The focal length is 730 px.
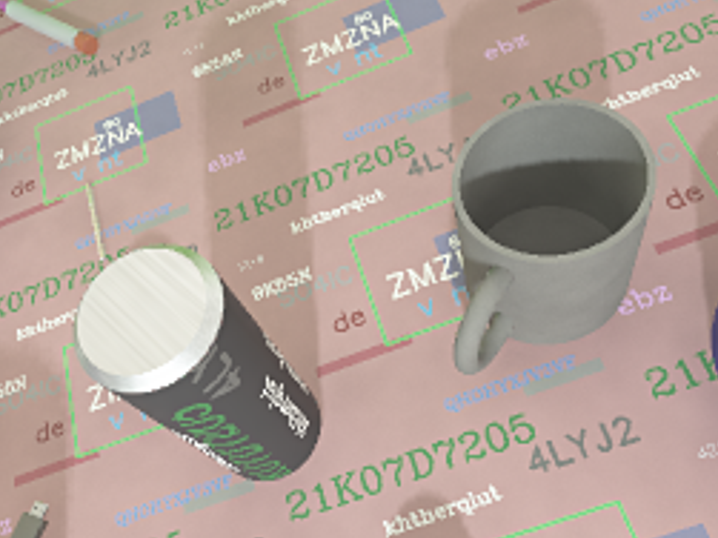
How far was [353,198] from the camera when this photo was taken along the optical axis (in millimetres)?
397

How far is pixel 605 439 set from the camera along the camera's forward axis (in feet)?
1.019

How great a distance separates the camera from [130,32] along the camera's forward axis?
49.9 centimetres

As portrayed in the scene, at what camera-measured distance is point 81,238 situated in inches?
16.69
